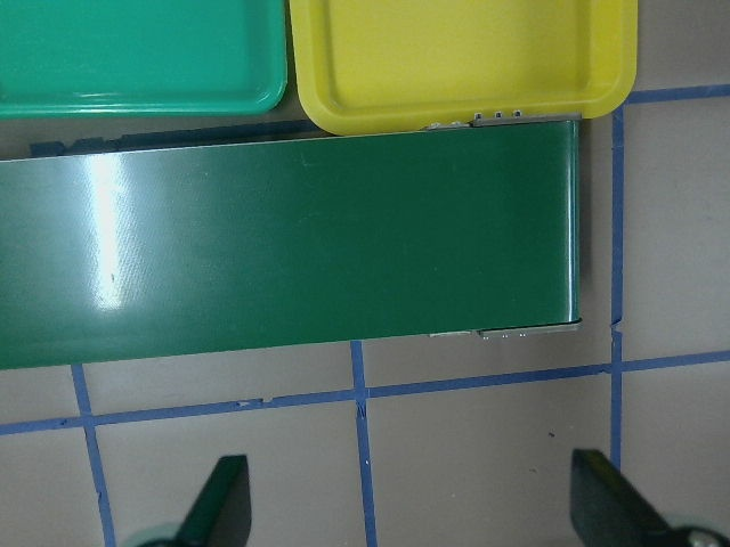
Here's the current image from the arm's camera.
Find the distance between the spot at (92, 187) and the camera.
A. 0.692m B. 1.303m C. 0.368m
C.
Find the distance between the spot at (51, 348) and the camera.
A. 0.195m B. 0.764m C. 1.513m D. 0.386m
D.
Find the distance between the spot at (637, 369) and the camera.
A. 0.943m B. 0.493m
B.
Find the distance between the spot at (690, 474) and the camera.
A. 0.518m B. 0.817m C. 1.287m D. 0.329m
A.
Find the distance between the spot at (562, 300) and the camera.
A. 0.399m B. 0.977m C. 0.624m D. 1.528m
A.
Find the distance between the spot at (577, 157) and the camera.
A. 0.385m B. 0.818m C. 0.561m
A.
